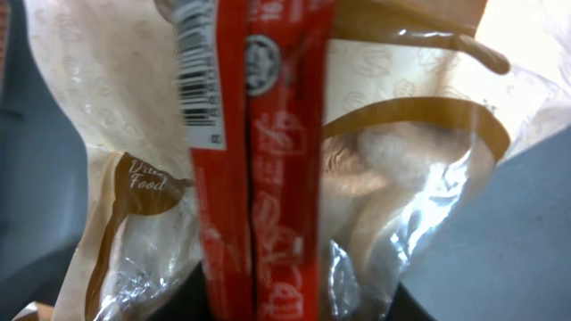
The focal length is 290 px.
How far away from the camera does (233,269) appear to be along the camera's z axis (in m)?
0.07

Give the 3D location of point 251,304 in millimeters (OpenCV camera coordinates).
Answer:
(-8, 33, 66)

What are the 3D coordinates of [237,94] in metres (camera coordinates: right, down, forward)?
(-0.010, -0.014, 0.061)

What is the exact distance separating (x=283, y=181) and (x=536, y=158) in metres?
0.09

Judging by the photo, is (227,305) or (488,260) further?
(488,260)

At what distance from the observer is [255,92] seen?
0.06 meters

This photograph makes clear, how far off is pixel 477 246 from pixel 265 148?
0.277 ft

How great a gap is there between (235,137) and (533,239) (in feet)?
0.34

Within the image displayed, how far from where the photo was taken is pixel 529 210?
9.4cm

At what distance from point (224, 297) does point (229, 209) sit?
0.062 ft

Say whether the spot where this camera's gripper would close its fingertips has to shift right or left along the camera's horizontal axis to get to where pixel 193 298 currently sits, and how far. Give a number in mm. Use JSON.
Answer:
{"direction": "left", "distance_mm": 19}

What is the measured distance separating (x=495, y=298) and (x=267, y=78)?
0.11m

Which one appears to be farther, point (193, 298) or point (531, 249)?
point (531, 249)

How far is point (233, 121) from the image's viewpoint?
62 millimetres

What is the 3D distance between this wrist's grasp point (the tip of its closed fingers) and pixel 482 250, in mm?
68

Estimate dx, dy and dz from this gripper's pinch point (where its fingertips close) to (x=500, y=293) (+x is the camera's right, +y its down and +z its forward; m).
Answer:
(0.075, 0.012, 0.004)

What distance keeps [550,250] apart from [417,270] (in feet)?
0.14

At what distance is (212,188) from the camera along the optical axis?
64 millimetres

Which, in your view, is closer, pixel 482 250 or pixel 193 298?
pixel 193 298

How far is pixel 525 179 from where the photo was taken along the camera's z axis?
93mm

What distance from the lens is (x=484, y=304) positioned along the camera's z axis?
0.10m

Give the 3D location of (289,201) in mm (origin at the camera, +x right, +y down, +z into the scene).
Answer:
(1, 9, 63)

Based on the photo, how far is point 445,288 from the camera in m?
0.10

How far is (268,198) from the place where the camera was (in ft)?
0.21
